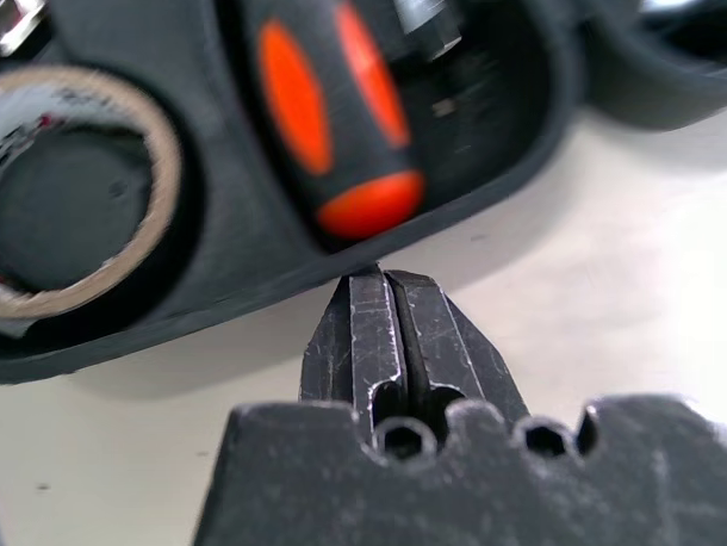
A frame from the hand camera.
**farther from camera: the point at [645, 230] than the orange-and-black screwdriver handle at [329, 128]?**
yes

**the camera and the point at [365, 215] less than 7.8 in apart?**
yes

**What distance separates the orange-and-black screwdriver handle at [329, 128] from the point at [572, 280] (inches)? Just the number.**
3.0

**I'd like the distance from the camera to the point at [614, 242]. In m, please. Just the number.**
0.130

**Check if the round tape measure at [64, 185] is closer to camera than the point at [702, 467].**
no

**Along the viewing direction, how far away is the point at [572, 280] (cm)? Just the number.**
12.9

